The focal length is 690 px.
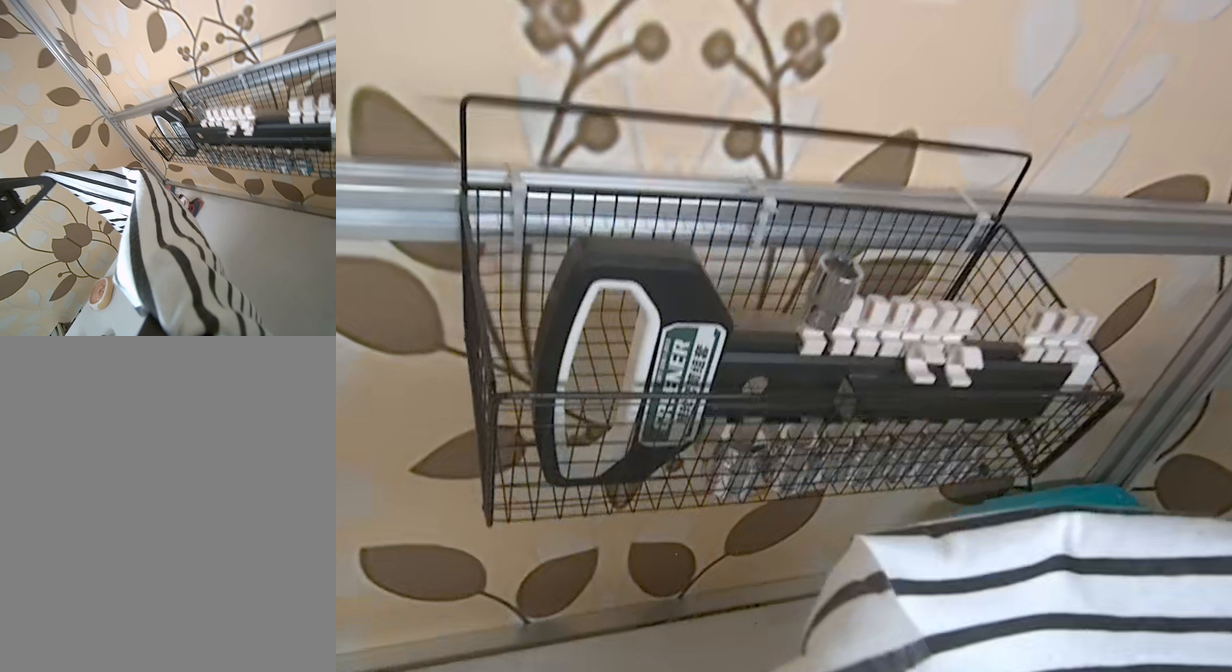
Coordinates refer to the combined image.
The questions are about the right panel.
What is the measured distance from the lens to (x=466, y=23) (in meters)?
0.357

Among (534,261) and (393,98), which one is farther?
(534,261)

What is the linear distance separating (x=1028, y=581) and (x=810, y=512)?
550mm

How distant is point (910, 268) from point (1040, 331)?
0.502 feet

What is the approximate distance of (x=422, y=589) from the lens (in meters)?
0.549

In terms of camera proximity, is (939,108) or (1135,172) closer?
(939,108)

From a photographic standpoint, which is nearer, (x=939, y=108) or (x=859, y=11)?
(x=859, y=11)

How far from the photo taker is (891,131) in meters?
0.489

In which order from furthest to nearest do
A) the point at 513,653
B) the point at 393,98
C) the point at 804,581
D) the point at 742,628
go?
the point at 804,581 > the point at 742,628 > the point at 513,653 > the point at 393,98

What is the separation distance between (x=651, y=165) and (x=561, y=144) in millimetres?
56

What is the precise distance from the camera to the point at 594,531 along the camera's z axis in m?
0.597

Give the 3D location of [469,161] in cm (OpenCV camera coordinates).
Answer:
(-17.9, -9.1, 38.8)

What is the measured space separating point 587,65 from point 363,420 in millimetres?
268

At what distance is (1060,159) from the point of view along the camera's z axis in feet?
1.818

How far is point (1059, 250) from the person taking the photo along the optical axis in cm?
58.7

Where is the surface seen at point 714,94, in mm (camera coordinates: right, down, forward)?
(-44, -130, 429)

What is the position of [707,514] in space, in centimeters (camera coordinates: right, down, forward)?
(-7.5, 16.1, 64.3)

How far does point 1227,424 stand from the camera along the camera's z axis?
30.48 inches

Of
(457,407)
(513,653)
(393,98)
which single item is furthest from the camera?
(513,653)

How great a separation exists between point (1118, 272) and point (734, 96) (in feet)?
1.298

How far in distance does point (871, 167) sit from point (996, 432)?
0.608 feet

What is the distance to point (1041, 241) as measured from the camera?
22.41 inches

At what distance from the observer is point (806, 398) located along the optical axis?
14.31 inches
